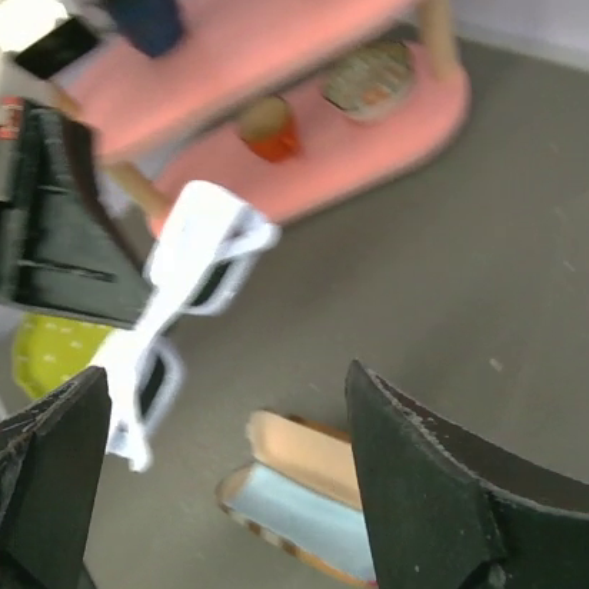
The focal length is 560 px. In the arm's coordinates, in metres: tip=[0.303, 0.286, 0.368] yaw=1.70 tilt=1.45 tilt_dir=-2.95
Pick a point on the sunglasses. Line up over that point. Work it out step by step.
Sunglasses: at (179, 302)
Where the gripper would land: (438, 554)
Gap right in the image ≈ -0.062 m
Gap up in the image ≈ 0.079 m
Image right, in the arm's axes = (cos(yaw), sin(yaw)) = (cos(1.70), sin(1.70)) = (-0.129, 0.992)
Image up, in the arm's axes = (-sin(yaw), cos(yaw)) = (-0.992, -0.129)
Move = gap right * image right + gap up * image up = -0.062 * (-0.129, 0.992) + 0.079 * (-0.992, -0.129) = (-0.070, -0.072) m
Goal = tip + move = (0.303, 0.286) + (-0.070, -0.072) = (0.233, 0.214) m
Distance to move = sqrt((-0.070)^2 + (-0.072)^2) = 0.100 m
Lined up already (within 0.02 m)? 0.100 >= 0.02, so no
